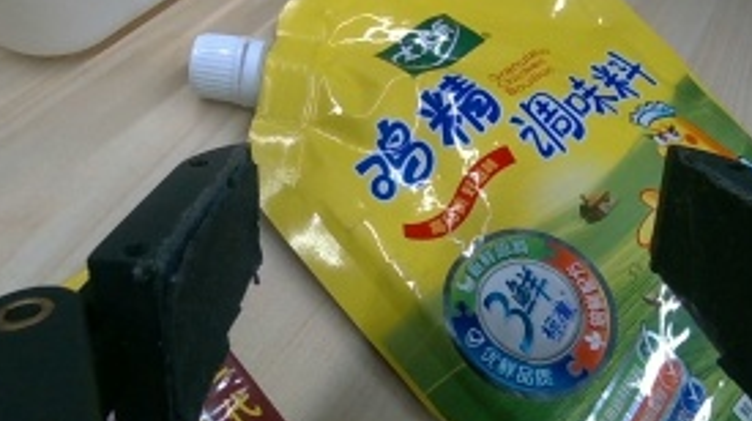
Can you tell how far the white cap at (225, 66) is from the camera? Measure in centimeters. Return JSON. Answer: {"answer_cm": 17.4}
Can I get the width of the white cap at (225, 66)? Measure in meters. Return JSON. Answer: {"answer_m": 0.021}
